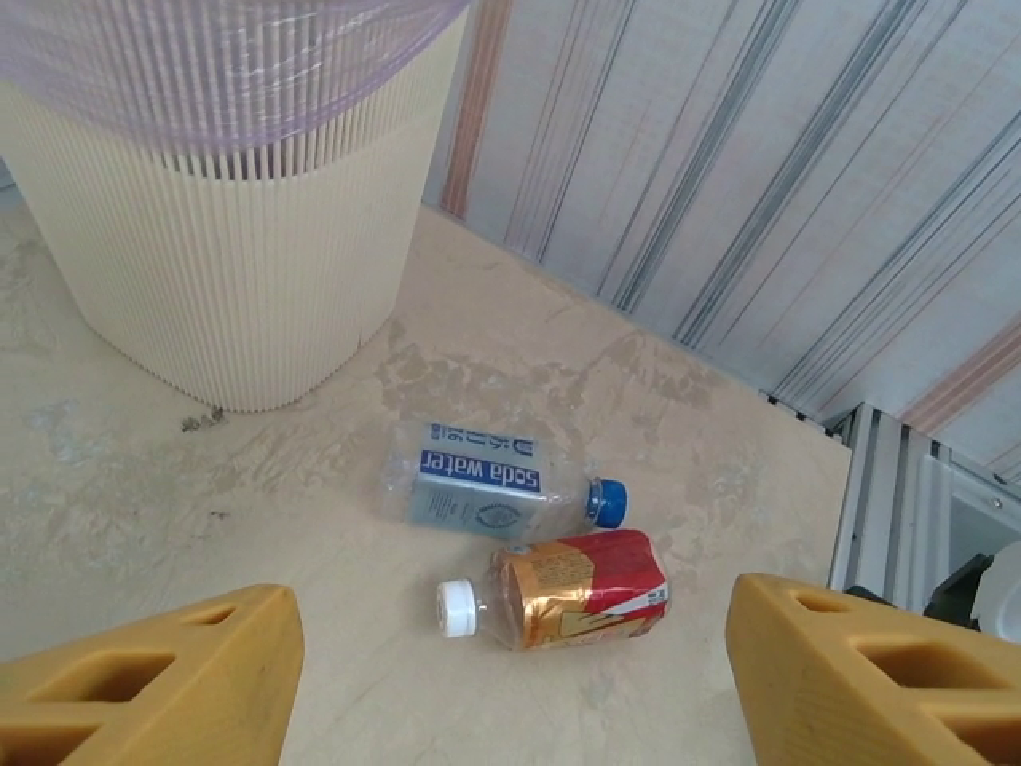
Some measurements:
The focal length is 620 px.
The bottle at (536, 599) is roughly 5.7 cm across.
Along its longest axis, the bottle at (536, 599) measures 13.2 cm.
Measured from the camera, the bottle at (536, 599) is 34.0 cm away.
